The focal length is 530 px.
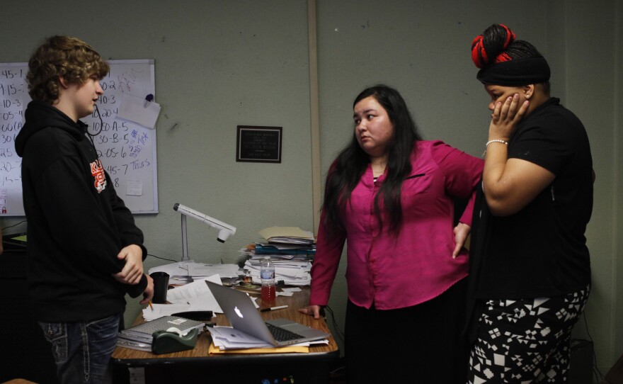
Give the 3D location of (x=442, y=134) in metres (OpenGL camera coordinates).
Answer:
(0.75, 0.33, -3.04)

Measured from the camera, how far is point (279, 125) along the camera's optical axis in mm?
2994

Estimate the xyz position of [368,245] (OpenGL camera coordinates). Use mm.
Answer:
(203, -190, -1893)

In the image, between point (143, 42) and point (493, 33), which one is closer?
point (493, 33)

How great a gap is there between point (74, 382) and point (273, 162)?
1.74 metres

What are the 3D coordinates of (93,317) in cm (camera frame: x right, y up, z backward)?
(-60, -34, -147)

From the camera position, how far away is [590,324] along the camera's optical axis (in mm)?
2791

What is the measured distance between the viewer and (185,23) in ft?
9.63

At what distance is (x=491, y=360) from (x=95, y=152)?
1.32 meters

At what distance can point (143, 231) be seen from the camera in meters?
2.97

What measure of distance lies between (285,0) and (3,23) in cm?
153

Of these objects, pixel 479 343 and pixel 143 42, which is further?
pixel 143 42

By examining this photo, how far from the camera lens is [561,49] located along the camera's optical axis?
280cm

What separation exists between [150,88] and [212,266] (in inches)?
41.3

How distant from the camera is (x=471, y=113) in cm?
303

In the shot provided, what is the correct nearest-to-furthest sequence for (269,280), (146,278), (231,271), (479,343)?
(479,343) < (146,278) < (269,280) < (231,271)

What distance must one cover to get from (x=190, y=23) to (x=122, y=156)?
32.5 inches

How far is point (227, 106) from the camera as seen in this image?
9.76 ft

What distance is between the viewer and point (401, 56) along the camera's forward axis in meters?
3.01

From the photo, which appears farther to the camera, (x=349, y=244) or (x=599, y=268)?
(x=599, y=268)

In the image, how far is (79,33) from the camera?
9.57ft

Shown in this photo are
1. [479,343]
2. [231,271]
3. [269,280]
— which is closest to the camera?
[479,343]

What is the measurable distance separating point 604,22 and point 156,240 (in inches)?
104
